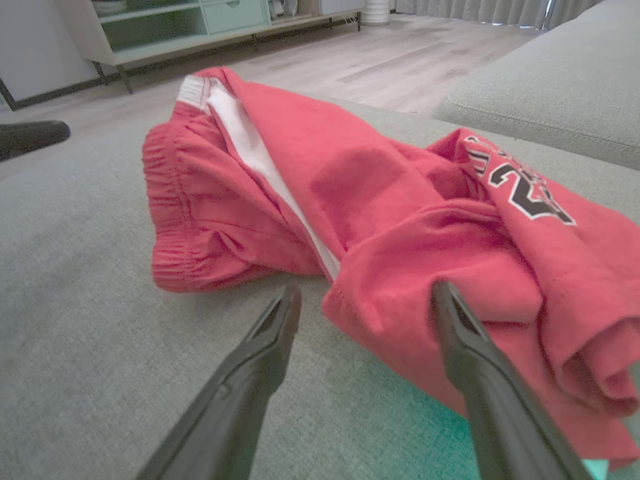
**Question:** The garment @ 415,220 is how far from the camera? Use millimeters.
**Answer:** Estimated at 117 mm.

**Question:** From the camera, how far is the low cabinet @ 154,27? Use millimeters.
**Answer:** Roughly 1946 mm from the viewpoint.

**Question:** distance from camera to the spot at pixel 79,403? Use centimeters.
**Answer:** It's about 15.0 cm away.

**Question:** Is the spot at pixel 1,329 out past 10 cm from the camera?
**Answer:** yes

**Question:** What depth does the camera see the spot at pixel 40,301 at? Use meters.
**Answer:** Estimated at 0.203 m.

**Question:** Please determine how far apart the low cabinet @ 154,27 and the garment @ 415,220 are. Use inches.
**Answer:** 92.2 in or so.

